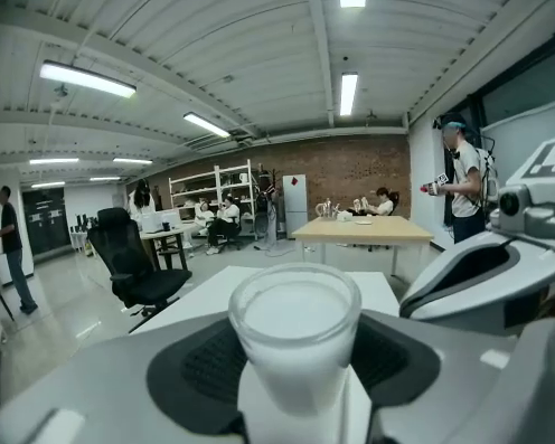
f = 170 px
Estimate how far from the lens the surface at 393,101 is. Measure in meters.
roughly 2.24 m
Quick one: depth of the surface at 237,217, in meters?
roughly 3.28 m
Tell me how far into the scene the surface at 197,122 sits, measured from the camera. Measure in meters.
roughly 2.46 m
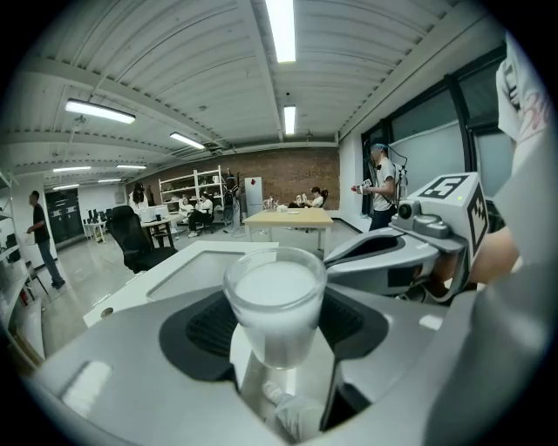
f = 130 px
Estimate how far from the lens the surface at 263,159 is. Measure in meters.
roughly 3.89 m
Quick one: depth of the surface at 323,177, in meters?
roughly 3.83 m
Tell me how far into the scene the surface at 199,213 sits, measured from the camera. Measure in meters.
roughly 3.03 m
